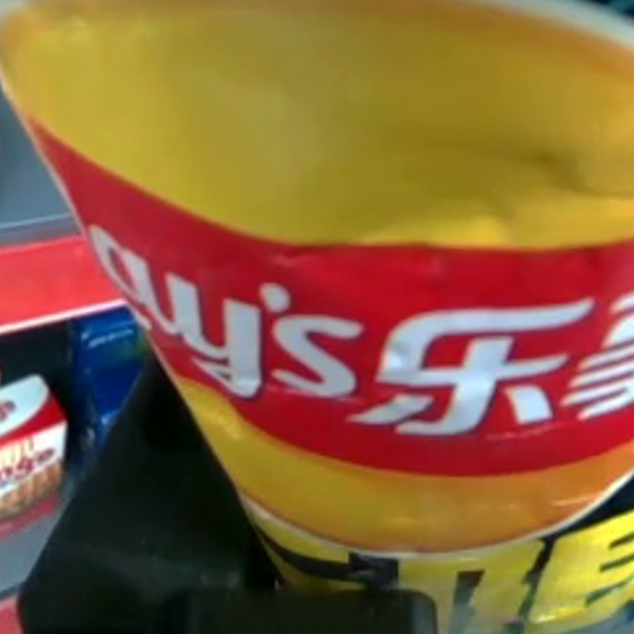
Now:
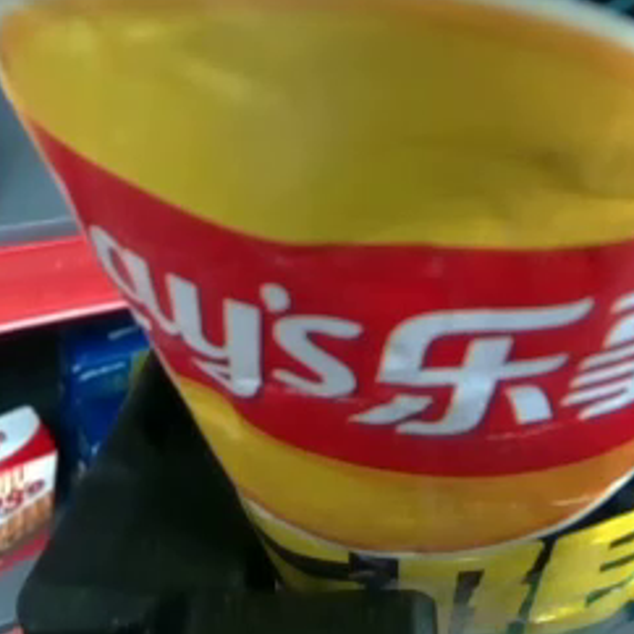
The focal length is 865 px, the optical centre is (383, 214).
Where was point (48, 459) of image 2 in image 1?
[57, 429]
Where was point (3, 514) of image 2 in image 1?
[14, 481]
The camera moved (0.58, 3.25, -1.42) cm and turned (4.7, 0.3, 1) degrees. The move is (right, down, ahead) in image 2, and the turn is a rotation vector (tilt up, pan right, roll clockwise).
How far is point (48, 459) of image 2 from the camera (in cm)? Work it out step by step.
Match in image 1: (57, 429)
Lens distortion: small
Corrected for the turn = (57, 429) rotated by (-4.7, -0.3, -1) degrees = (48, 513)
Parallax in y = 513 - 459 = 54 px
Pixels from centre = 513 - 214 = 299 px
Depth = (focal length · move down - pixels from centre · move ahead) / parallax = (865 · 3.25 - 299 · (-1.42)) / 54 = (2811.25 - (-424.58)) / 54 = 3235.83 / 54 = 59.9 cm
